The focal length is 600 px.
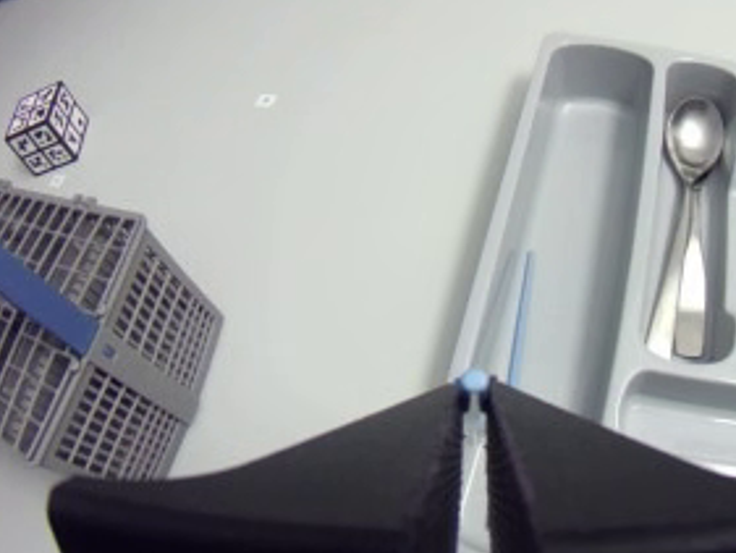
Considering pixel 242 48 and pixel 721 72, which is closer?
pixel 721 72

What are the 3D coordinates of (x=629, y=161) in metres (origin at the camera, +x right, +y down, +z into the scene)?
(0.186, -0.083, 0.392)

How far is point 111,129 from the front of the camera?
55.8 cm

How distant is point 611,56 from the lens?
0.384 metres

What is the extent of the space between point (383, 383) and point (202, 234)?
193 millimetres

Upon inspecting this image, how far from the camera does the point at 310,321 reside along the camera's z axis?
1.286 ft

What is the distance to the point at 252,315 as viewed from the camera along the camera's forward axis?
406 millimetres

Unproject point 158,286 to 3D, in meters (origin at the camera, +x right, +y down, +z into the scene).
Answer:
(-0.121, 0.007, 0.328)

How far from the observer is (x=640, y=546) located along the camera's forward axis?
0.038 meters

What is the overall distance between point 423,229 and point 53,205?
248 millimetres

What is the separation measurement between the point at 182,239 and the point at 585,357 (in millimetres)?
311

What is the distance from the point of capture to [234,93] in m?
0.532

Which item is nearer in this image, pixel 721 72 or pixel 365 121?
pixel 721 72

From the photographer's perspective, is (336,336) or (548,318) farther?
(336,336)

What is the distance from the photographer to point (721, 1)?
45.9 centimetres

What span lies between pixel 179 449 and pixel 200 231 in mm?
170

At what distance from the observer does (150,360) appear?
1.079ft
